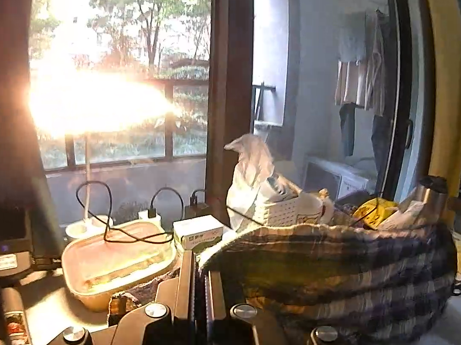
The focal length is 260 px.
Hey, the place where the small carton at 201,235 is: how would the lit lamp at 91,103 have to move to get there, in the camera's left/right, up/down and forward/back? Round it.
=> Right: 0.13 meters, down: 0.17 meters, forward: 0.10 meters.
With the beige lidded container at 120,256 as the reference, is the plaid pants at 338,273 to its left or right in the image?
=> Right.
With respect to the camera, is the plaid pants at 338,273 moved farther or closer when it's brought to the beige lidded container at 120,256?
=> Farther.
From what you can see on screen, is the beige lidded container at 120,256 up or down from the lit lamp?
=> Down.
